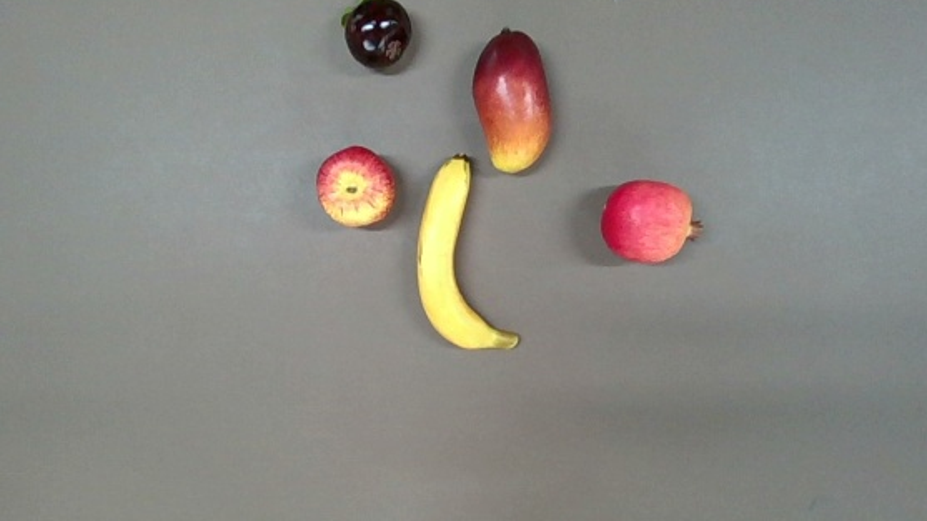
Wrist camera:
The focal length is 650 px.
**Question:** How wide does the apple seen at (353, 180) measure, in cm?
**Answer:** approximately 7.1 centimeters

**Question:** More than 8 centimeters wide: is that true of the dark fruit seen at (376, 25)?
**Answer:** no

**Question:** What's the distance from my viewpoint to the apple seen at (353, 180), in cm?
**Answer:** approximately 57.9 centimeters

